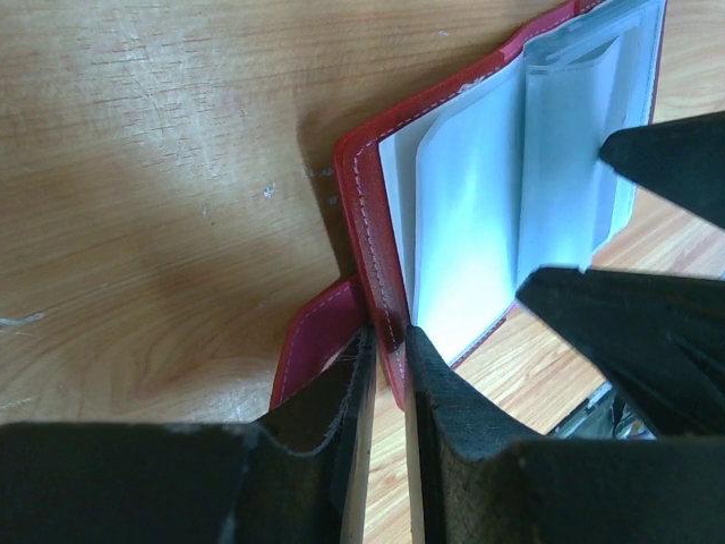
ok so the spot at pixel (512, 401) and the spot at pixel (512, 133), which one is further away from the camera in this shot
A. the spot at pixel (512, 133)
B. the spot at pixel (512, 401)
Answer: B
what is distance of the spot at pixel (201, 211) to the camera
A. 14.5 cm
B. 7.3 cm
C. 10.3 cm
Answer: C
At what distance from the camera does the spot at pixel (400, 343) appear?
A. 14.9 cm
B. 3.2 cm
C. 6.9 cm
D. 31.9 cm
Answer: A
